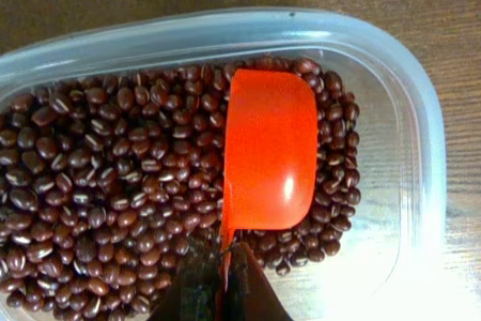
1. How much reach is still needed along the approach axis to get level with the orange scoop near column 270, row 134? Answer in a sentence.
The fingertips would come level with the orange scoop near column 270, row 134 after a forward move of 2.7 cm.
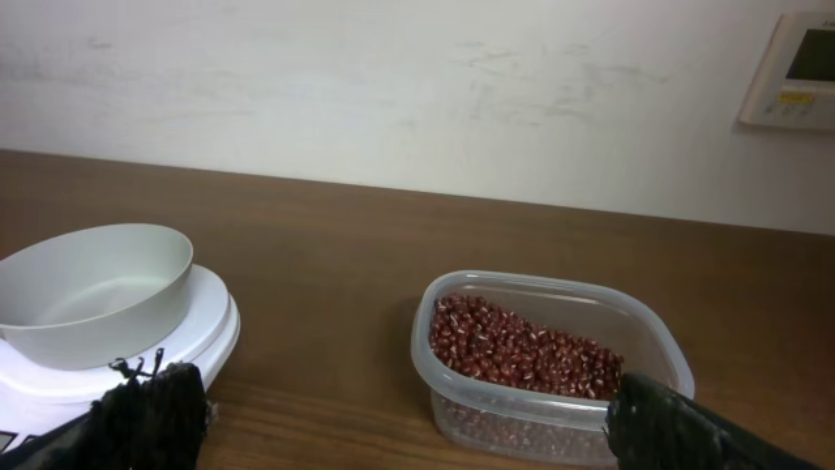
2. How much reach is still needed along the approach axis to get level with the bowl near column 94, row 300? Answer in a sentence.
The fingertips would come level with the bowl near column 94, row 300 after a forward move of 19.2 cm.
